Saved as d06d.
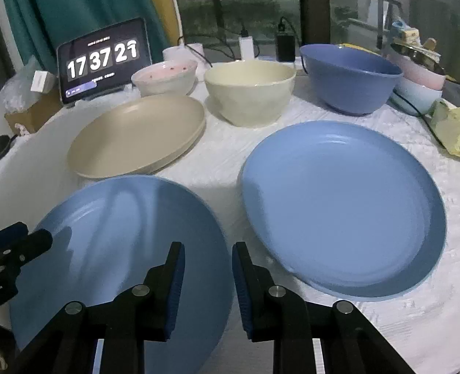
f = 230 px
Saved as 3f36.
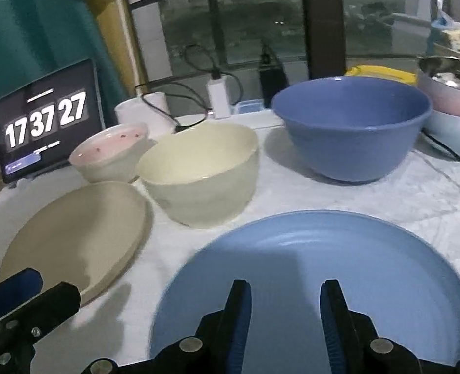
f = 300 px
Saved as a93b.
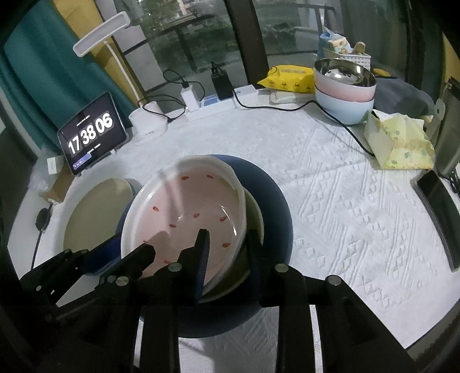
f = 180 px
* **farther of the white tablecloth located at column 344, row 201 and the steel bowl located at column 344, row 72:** steel bowl
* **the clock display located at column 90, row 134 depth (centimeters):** 40.4
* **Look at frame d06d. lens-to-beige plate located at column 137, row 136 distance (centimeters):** 28.9
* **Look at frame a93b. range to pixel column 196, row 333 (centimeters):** 8.3
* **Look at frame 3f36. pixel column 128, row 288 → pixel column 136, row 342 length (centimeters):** 5.6
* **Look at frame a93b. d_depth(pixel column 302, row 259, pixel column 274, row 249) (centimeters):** 5.7
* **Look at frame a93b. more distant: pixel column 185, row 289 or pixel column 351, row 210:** pixel column 351, row 210
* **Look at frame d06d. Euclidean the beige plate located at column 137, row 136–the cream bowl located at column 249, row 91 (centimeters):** 16.4
